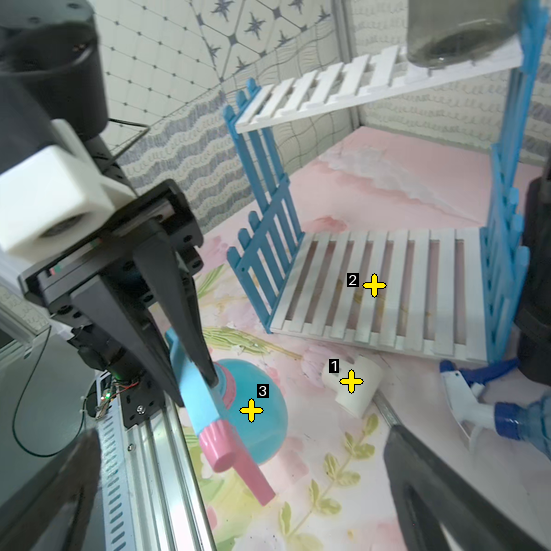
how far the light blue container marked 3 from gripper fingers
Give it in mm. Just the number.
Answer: 98
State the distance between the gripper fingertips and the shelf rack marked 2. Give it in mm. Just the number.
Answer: 423
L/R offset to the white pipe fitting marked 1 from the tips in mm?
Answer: 132 to the right
